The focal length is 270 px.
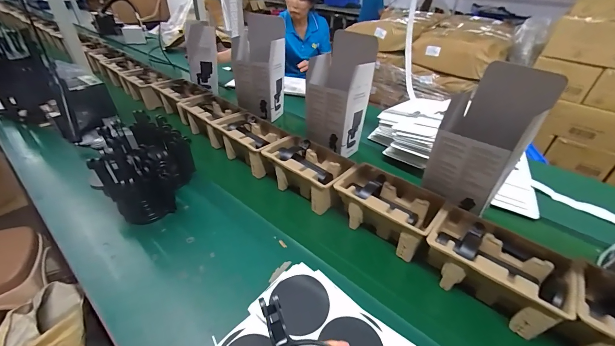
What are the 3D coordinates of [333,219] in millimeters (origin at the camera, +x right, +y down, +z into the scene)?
(65, 118, 698)

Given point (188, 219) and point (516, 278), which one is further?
point (188, 219)

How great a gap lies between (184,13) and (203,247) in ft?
7.319

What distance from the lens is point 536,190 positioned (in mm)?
821

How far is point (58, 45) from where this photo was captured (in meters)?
2.071

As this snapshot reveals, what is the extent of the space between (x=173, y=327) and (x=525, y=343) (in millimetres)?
608

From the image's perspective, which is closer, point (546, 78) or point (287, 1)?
point (546, 78)

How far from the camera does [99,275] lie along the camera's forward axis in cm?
54.3

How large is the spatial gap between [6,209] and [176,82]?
85.2 centimetres

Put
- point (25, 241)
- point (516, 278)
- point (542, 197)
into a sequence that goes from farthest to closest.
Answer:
point (25, 241)
point (542, 197)
point (516, 278)

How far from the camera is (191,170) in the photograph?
78.6cm

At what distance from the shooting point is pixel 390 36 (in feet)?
6.291

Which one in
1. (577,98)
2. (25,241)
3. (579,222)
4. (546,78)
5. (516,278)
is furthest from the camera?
(577,98)

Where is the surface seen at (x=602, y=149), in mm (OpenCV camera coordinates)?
(1428, -114, 1327)

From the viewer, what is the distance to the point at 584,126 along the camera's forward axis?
1339mm

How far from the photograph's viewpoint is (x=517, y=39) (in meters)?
1.611

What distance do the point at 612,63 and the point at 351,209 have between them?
1.481 metres

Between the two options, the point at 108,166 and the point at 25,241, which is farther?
the point at 25,241

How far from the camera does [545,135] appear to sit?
1438 millimetres

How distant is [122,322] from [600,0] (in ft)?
6.603

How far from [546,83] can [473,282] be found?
17.00 inches

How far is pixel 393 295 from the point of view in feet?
1.767

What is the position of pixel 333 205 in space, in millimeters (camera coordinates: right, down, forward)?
(68, 85, 724)
